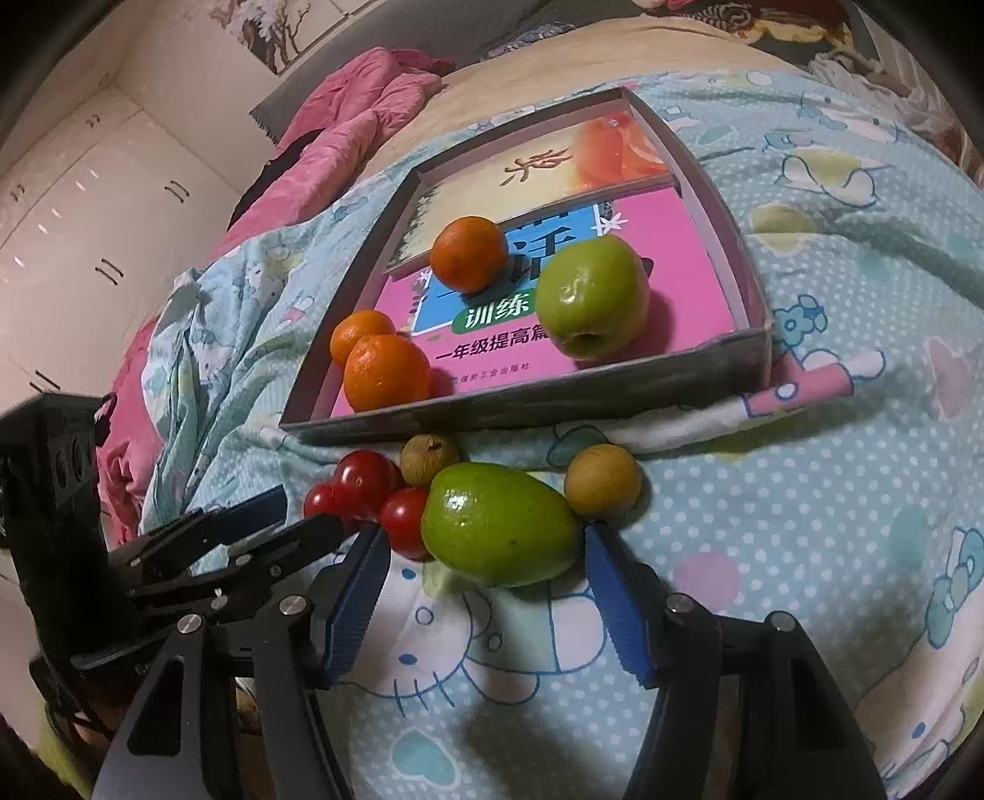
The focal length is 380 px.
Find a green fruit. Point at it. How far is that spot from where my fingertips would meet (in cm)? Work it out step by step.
Where the fingertips would meet: at (491, 535), depth ≈ 12.9 cm
Green fruit: at (493, 523), depth ≈ 10.7 cm
Ahead = object depth - fingertip depth = 10.7 - 12.9 = -2.2 cm
Right of the fingertips ≈ 0.0 cm
Down from the fingertips ≈ -1.0 cm
Total distance = √(ahead² + right² + down²) = √((-2.2)² + 0.0² + (-1.0)²) = 2.4 cm
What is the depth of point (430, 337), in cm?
19.7
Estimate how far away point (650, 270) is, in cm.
14.2
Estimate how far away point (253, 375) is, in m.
0.30
